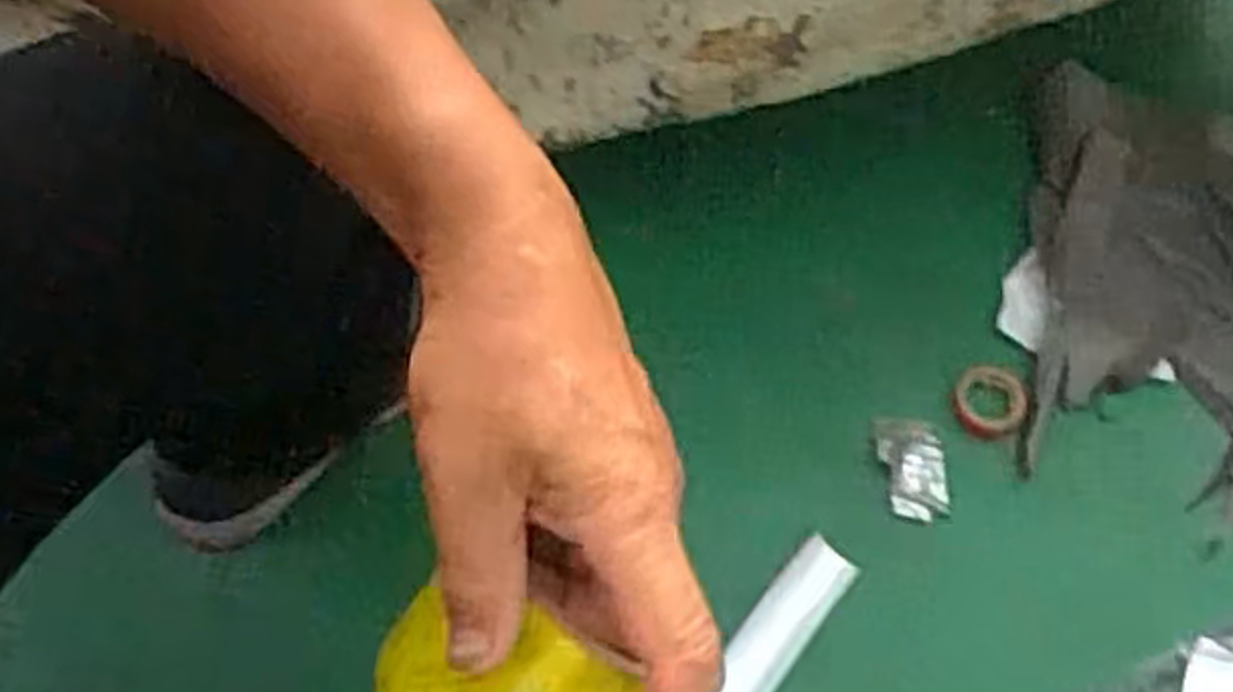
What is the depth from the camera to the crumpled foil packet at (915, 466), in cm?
84.9
